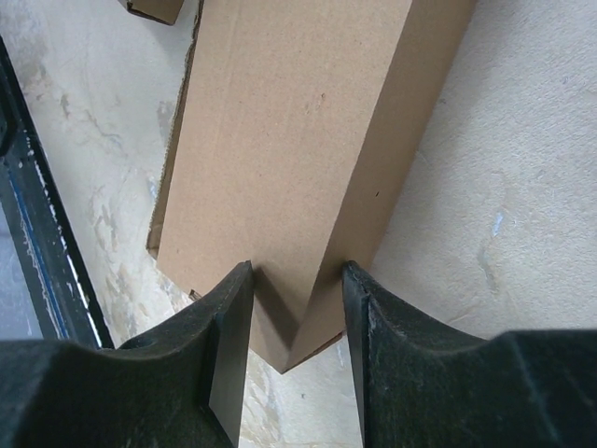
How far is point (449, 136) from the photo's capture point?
0.149 metres

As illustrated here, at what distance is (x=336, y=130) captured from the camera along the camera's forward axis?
4.74 inches

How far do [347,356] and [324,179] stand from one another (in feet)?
0.341

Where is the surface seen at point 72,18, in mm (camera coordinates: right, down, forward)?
(-204, -185, 318)

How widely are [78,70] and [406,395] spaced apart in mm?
375

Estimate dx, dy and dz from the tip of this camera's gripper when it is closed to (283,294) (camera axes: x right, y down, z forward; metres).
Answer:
(-0.007, 0.009, -0.010)

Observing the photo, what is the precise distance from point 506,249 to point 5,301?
1.916 ft

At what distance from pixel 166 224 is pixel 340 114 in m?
0.106

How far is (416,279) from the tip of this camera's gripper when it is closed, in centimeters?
5.3

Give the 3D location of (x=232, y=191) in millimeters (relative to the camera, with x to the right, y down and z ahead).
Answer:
(-30, -15, 151)

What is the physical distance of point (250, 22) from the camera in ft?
0.450

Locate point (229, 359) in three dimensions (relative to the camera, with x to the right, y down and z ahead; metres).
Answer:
(-0.020, 0.036, 0.099)

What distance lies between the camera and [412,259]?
0.162 metres

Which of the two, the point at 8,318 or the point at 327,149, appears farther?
the point at 8,318

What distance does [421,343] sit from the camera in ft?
0.226

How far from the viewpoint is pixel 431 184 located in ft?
0.507

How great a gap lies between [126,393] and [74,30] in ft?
1.243

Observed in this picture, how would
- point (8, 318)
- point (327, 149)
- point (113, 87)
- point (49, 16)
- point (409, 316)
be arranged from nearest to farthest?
point (409, 316) → point (327, 149) → point (113, 87) → point (49, 16) → point (8, 318)

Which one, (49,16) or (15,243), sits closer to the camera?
(49,16)

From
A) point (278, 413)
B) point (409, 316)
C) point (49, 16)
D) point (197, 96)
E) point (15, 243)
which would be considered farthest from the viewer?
point (15, 243)

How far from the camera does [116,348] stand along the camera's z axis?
0.065 meters

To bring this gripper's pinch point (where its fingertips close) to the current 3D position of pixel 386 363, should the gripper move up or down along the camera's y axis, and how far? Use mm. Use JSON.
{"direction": "down", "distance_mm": 17}

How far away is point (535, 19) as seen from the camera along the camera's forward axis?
12.8 cm

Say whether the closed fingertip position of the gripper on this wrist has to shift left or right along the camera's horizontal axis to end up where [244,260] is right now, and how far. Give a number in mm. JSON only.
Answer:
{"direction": "left", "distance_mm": 23}

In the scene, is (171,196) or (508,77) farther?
(171,196)

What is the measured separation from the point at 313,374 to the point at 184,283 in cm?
8.6

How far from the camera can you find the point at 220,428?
0.088m
